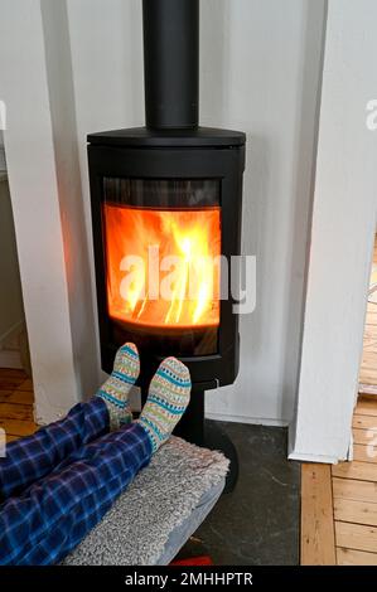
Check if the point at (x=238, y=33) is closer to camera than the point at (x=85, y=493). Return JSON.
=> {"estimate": false}
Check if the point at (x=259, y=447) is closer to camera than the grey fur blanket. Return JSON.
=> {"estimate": false}
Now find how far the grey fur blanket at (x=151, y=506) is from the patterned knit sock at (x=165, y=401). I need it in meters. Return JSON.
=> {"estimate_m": 0.31}
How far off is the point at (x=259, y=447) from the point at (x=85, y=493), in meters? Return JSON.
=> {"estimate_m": 0.81}
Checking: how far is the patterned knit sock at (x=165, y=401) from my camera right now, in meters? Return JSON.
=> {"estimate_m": 2.05}
